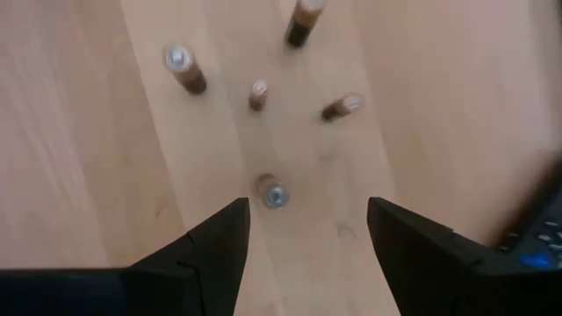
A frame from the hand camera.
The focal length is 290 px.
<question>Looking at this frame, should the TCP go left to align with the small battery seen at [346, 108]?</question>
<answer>No</answer>
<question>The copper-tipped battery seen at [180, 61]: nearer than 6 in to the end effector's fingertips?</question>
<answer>Yes</answer>
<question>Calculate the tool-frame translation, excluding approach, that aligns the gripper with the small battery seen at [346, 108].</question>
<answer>0.025 m right / 0.026 m up</answer>
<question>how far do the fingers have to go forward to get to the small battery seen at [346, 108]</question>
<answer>0.066 m</answer>
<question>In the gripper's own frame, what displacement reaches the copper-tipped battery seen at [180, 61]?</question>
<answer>0.059 m left / 0.052 m up / 0.045 m forward</answer>
